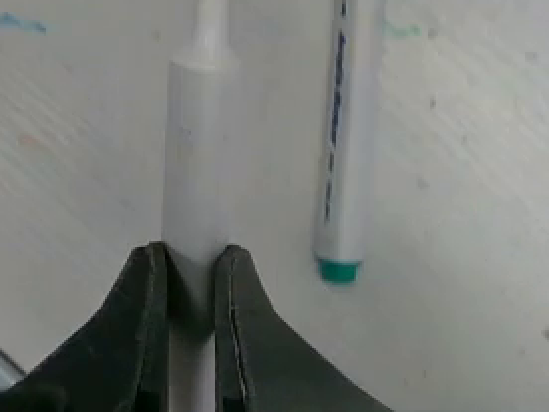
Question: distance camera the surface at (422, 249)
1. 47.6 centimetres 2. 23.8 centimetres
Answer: 2

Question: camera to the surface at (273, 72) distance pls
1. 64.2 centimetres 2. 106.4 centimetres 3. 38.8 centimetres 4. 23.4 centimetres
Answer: 4

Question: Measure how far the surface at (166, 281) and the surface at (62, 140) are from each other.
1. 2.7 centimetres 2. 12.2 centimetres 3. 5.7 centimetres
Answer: 2

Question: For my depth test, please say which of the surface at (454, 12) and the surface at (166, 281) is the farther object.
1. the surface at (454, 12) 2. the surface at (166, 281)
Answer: 1

